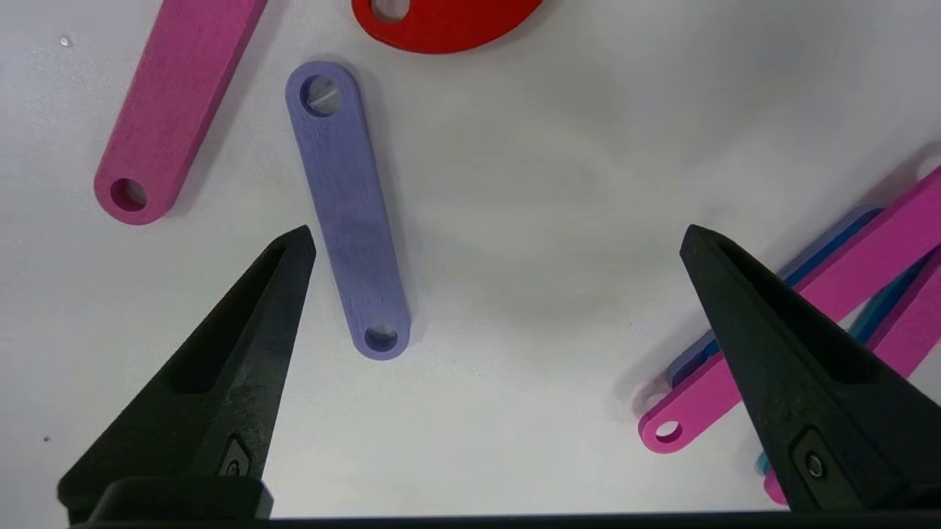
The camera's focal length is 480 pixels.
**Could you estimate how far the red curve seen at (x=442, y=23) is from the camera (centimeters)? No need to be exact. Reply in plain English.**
Relative to the camera, the red curve seen at (x=442, y=23) sits at a depth of 12 centimeters.

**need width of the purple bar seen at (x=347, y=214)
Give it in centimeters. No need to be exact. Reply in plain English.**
The breadth of the purple bar seen at (x=347, y=214) is about 2 centimeters.

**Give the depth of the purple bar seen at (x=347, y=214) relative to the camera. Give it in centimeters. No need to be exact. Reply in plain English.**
In camera coordinates, the purple bar seen at (x=347, y=214) has a depth of 13 centimeters.

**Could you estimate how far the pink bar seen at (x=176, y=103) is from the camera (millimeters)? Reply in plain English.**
Looking through the camera, the pink bar seen at (x=176, y=103) is about 117 millimeters away.

